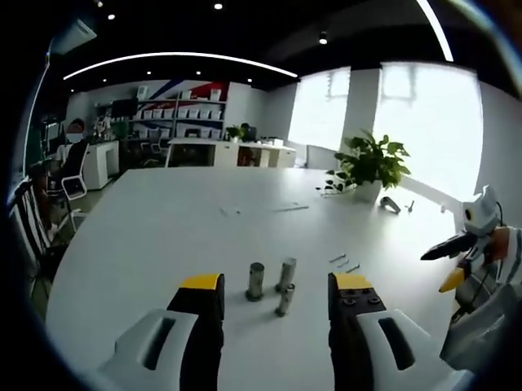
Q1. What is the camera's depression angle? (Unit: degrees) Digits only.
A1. 20

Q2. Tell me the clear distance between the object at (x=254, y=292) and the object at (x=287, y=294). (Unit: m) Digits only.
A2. 0.032

